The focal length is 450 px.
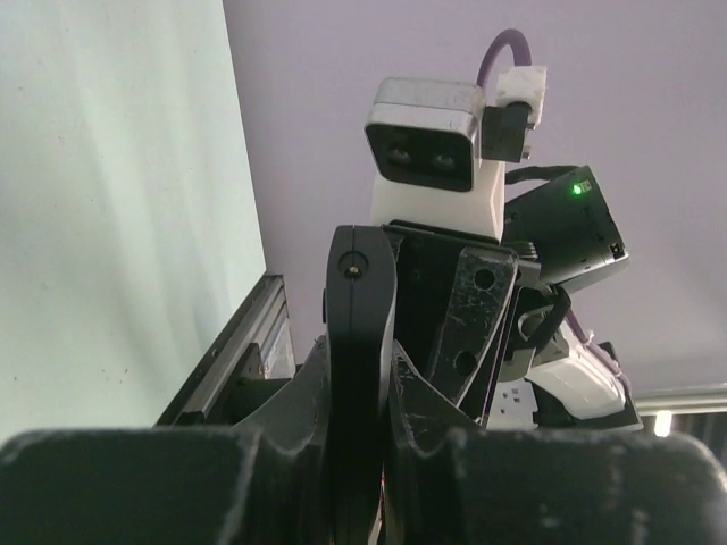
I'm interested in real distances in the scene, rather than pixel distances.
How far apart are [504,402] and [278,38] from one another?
57.7cm

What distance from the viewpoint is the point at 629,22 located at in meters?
0.62

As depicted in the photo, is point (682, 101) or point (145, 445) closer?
point (145, 445)

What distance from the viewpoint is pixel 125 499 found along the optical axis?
29 mm

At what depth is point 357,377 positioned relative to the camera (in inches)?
3.52

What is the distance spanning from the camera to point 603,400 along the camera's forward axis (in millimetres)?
416

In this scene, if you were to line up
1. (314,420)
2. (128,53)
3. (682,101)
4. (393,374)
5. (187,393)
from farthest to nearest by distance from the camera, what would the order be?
(682,101) → (187,393) → (128,53) → (393,374) → (314,420)

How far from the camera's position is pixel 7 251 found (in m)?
0.22

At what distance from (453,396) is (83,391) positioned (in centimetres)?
22.5

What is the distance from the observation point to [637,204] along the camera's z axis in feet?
2.35

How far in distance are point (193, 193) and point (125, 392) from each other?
0.21 meters

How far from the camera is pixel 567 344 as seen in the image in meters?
0.35

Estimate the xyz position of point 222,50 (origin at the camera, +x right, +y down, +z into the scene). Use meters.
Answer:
(-0.182, -0.282, 0.549)

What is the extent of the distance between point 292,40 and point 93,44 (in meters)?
0.40

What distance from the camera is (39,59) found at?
0.806ft

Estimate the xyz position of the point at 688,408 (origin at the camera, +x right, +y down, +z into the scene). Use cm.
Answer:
(61.9, 25.4, 84.6)

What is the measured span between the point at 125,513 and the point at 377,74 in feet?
2.30

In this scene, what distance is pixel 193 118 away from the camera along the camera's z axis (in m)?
0.45

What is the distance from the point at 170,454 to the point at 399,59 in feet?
2.30

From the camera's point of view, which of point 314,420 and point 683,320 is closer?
point 314,420

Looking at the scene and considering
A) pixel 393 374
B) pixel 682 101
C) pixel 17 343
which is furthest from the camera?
pixel 682 101

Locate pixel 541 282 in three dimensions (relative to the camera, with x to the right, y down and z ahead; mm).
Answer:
(100, 3, 256)
